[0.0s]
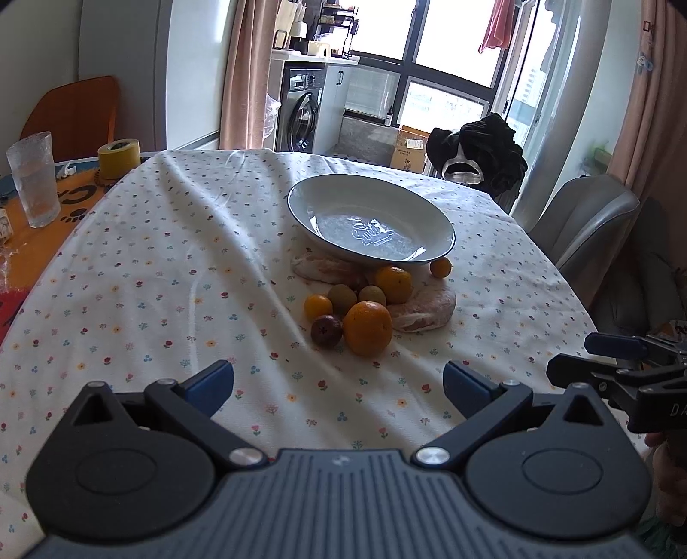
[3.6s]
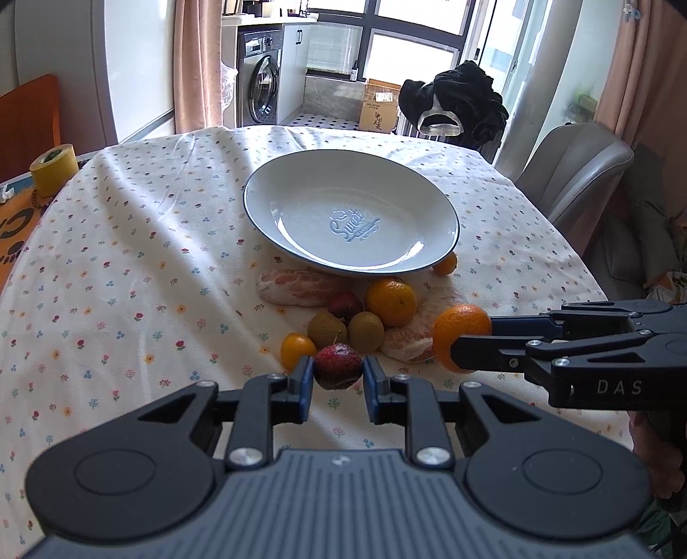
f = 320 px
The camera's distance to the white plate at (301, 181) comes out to 33.3 centimetres.
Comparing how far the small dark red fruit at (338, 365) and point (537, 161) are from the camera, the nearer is the small dark red fruit at (338, 365).
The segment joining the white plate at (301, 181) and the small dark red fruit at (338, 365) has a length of 24.9 centimetres.
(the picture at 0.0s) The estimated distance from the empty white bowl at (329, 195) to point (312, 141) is 193.6 centimetres.
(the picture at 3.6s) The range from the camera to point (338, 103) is 249.5 centimetres.
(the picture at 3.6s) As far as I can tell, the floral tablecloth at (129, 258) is 24.8 centimetres from the camera.
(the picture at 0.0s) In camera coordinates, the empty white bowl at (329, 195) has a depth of 41.9 centimetres.
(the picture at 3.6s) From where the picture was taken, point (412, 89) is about 105.2 centimetres away.
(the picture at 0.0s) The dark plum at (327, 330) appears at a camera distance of 24.7 centimetres.
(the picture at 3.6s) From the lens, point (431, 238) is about 29.5 centimetres away.
